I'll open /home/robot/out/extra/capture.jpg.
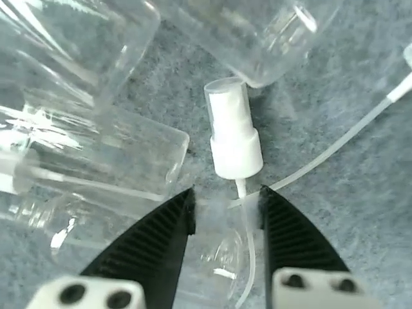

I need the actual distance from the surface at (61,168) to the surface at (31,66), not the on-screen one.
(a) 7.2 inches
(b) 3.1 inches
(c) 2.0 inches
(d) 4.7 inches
(c) 2.0 inches
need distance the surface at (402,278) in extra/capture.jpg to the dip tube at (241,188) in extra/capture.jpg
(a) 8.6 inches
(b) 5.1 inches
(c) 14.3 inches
(b) 5.1 inches
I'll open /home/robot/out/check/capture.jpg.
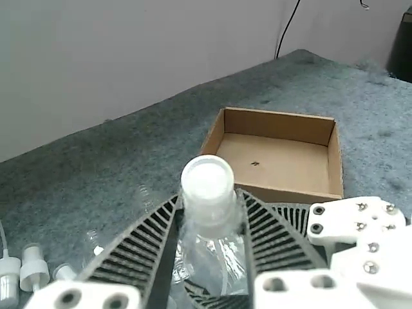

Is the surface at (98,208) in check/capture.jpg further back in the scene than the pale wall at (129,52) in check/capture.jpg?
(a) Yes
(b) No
(b) No
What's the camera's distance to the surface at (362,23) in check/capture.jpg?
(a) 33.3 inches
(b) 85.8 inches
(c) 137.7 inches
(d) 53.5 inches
(a) 33.3 inches
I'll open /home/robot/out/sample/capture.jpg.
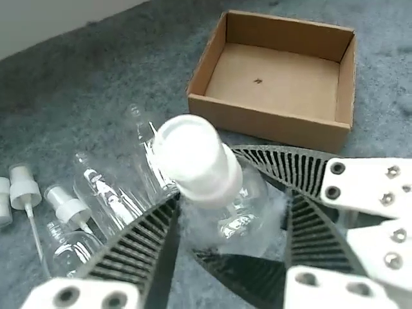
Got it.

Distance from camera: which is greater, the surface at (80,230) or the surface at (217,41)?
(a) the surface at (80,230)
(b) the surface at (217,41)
(b) the surface at (217,41)
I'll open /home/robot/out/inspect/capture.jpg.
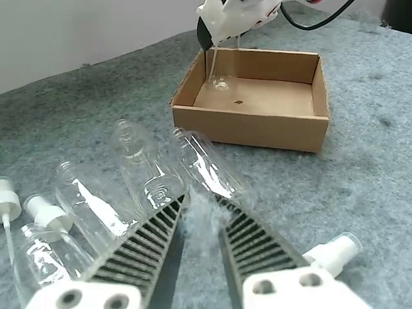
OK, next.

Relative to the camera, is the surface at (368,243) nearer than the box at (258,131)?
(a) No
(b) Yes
(b) Yes
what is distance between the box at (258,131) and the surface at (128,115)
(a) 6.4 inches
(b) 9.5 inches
(a) 6.4 inches
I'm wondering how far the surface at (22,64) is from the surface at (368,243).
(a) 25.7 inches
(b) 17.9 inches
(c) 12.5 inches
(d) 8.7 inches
(b) 17.9 inches
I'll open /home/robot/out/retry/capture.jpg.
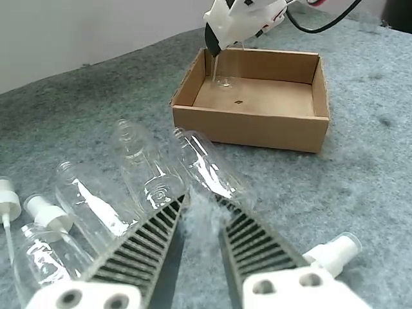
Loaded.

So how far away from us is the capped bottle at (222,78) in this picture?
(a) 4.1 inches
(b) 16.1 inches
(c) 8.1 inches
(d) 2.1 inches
(b) 16.1 inches
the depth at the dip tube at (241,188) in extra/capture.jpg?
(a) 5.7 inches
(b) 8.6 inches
(a) 5.7 inches
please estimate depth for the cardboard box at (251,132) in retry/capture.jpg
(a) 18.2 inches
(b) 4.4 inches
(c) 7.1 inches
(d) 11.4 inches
(d) 11.4 inches
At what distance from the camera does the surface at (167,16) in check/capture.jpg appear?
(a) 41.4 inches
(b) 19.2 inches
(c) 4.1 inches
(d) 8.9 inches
(b) 19.2 inches
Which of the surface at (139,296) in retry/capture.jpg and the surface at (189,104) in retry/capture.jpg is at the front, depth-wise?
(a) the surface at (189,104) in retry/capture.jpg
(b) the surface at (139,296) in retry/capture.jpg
(b) the surface at (139,296) in retry/capture.jpg
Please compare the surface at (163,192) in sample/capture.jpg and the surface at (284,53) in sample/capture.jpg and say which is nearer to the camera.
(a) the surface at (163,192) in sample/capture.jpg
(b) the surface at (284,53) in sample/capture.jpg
(a) the surface at (163,192) in sample/capture.jpg
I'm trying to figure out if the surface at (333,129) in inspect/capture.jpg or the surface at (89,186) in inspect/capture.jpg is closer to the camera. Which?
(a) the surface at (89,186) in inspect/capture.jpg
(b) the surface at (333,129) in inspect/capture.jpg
(a) the surface at (89,186) in inspect/capture.jpg
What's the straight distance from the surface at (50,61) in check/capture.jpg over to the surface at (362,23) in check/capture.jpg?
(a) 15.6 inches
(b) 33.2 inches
(b) 33.2 inches
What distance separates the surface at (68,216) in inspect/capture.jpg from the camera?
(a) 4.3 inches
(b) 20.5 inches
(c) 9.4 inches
(c) 9.4 inches
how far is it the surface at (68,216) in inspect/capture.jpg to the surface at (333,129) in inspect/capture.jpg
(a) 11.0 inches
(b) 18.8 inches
(a) 11.0 inches
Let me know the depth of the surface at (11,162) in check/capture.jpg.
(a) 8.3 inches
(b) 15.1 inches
(b) 15.1 inches
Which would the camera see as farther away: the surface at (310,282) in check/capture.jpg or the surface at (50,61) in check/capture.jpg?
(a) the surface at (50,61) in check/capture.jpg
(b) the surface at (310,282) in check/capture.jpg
(a) the surface at (50,61) in check/capture.jpg
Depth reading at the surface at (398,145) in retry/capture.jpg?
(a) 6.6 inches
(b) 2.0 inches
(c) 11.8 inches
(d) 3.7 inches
(c) 11.8 inches
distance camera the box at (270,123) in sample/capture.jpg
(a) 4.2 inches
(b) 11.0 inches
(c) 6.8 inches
(b) 11.0 inches
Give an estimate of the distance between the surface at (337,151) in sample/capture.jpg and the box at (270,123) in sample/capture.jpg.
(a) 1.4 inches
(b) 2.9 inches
(b) 2.9 inches
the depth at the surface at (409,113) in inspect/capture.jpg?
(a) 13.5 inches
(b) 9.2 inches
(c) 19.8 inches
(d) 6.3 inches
(a) 13.5 inches
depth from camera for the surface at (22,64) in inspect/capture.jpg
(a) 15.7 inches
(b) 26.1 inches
(a) 15.7 inches
